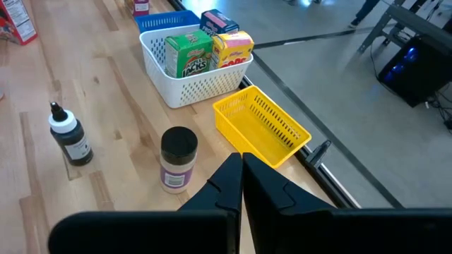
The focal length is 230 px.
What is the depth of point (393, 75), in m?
2.139
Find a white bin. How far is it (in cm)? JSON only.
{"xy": [182, 91], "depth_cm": 42.6}
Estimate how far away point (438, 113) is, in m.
2.119
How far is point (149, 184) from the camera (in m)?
0.349
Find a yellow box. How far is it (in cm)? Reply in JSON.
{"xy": [233, 43], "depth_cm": 41.1}
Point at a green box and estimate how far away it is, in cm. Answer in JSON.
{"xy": [188, 46], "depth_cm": 37.5}
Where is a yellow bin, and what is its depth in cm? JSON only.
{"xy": [264, 133], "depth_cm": 45.4}
